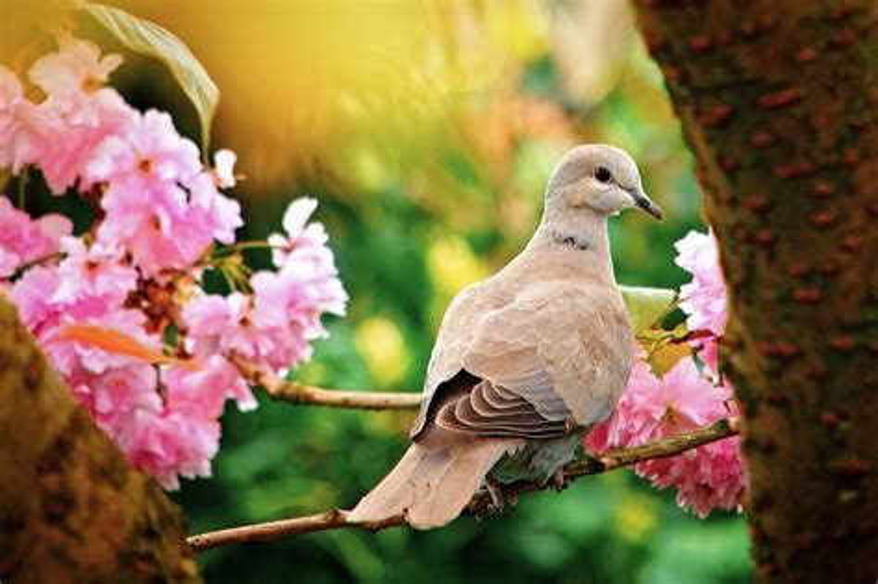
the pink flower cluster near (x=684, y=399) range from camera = 1.47 m.
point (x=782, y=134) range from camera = 1.09 m.
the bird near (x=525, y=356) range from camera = 1.55 m.
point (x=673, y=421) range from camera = 1.49 m.
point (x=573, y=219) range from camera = 1.71 m.
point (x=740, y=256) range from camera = 1.12 m.
